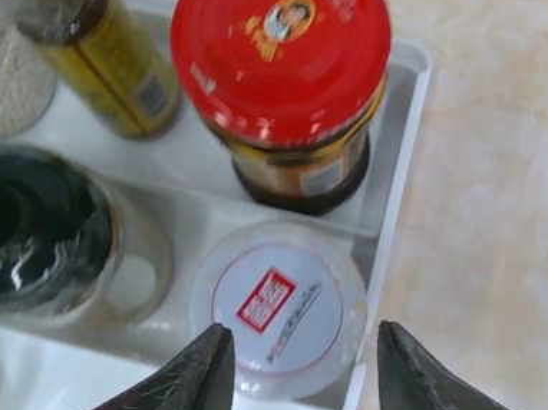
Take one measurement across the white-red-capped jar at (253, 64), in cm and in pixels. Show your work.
Real size: about 6.3 cm
Endpoints: (173, 48), (383, 90)
Apparent size = sqrt((383 - 173)^2 + (90 - 48)^2) = 214 px
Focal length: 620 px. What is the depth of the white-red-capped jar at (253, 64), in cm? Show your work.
Depth = focal length * real size / apparent size = 620 * 6.3 / 214 = 18.3 cm
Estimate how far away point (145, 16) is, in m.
0.297
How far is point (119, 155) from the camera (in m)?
0.318
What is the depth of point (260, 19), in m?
0.182
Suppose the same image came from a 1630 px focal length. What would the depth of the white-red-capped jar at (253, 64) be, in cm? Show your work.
Depth = focal length * real size / apparent size = 1630 * 6.3 / 214 = 48.0 cm
